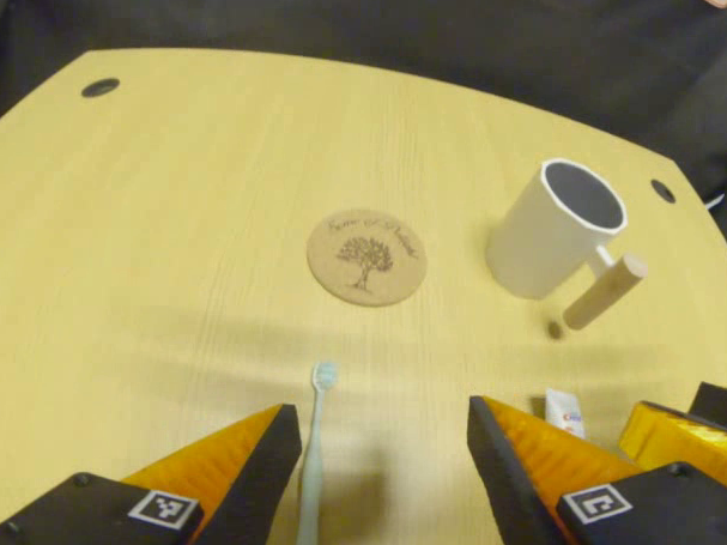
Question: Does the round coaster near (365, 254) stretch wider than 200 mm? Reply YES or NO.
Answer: NO

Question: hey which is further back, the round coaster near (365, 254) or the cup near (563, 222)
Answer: round coaster

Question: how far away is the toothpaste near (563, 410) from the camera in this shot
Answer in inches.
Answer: 9.2

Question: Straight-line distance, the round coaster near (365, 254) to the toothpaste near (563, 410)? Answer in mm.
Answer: 208

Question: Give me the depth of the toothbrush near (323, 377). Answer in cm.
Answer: 24.1

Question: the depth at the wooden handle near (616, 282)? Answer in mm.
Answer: 248

